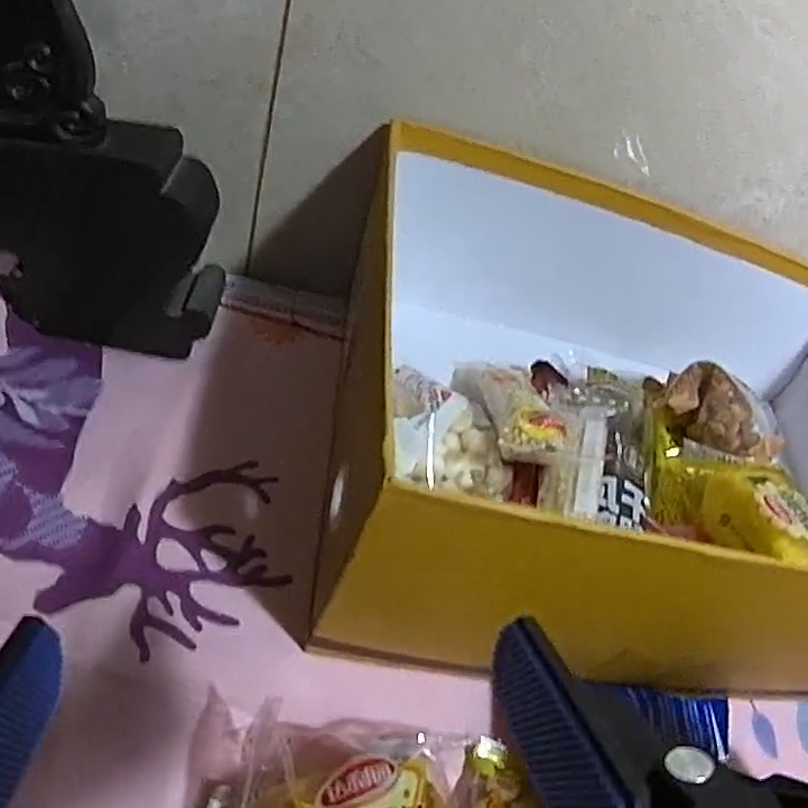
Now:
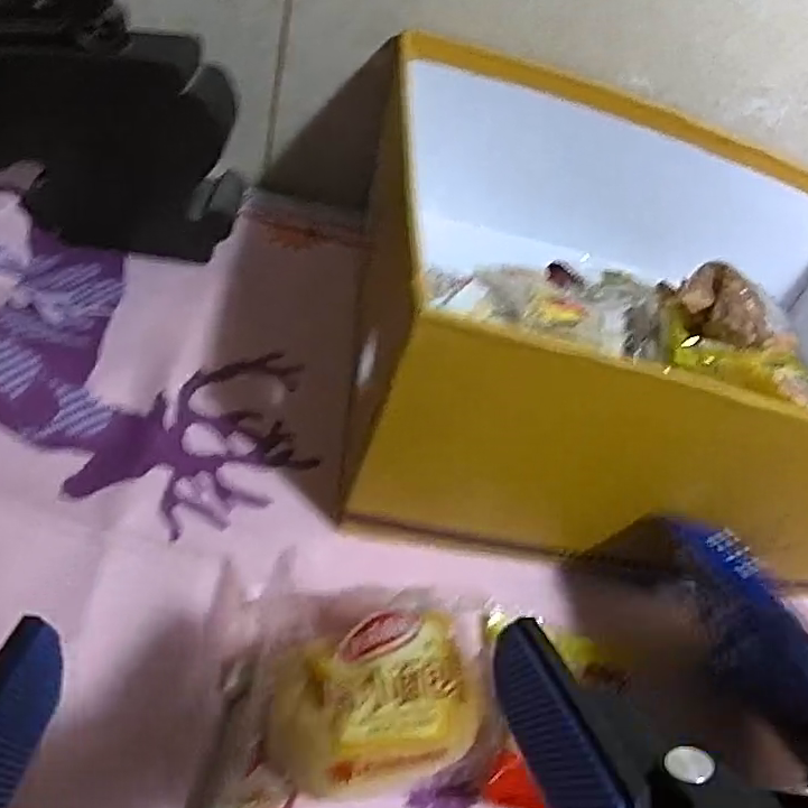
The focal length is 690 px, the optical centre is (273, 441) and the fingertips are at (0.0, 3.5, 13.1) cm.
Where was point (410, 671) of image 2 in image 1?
out of view
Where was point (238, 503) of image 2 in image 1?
[208, 623]
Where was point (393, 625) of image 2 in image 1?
[372, 774]
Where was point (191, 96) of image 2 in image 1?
[168, 197]
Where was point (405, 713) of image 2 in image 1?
out of view
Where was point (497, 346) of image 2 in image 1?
[466, 512]
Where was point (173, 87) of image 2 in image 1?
[150, 187]
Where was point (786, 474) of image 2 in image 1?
[760, 608]
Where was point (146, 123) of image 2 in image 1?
[123, 222]
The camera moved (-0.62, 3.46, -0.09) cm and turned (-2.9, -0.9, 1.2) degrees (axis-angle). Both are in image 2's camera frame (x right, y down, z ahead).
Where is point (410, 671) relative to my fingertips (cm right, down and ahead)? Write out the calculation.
Match in image 1: out of view, so can't triangulate
Estimated depth: about 19.2 cm
Right of the camera: about 4.0 cm
Down from the camera: about 6.8 cm
From the fingertips = (right, down, depth) - fingertips = (4.0, 6.8, 19.2) - (0.0, 3.5, 13.1) = (4.0, 3.3, 6.1) cm
Between the fingers? no
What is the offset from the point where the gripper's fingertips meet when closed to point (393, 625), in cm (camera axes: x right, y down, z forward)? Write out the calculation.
Match in image 1: (372, 774)
Lens distortion: too large to triangulate
Estimated depth: about 20.7 cm
Right of the camera: about 3.8 cm
Down from the camera: about 5.7 cm
From the fingertips = (right, down, depth) - fingertips = (3.8, 5.7, 20.7) - (0.0, 3.5, 13.1) = (3.8, 2.2, 7.6) cm
Between the fingers? no
